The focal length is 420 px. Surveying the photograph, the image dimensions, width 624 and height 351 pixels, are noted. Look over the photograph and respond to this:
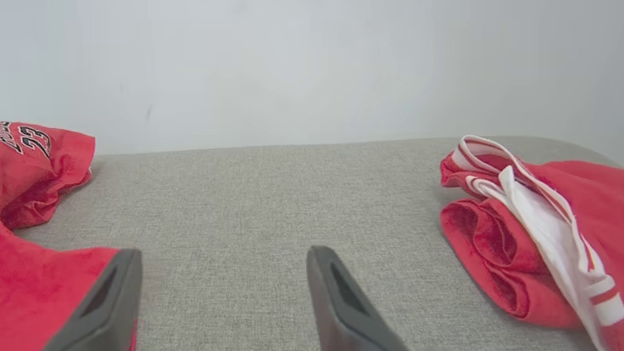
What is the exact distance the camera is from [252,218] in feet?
0.960

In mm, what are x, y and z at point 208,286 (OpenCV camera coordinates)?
(-58, 62, 225)

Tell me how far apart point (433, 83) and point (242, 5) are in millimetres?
264

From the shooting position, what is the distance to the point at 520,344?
0.206 metres

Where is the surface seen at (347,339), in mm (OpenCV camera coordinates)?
(7, 32, 79)

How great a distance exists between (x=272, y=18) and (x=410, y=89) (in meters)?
0.202

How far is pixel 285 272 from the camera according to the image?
240 mm

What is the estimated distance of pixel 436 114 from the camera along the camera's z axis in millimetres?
618

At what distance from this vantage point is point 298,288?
22.9 centimetres

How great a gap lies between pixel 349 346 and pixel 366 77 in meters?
0.536

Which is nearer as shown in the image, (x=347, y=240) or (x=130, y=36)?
(x=347, y=240)

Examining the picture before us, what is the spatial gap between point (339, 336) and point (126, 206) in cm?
26.4

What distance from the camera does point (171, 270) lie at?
23.5 cm

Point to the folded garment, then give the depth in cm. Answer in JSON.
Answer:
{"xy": [594, 269], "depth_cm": 21.5}

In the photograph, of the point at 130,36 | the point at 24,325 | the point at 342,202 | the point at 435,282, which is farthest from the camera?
the point at 130,36

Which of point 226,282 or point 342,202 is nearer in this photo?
point 226,282

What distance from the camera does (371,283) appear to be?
0.778 ft

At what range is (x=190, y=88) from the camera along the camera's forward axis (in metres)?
0.558
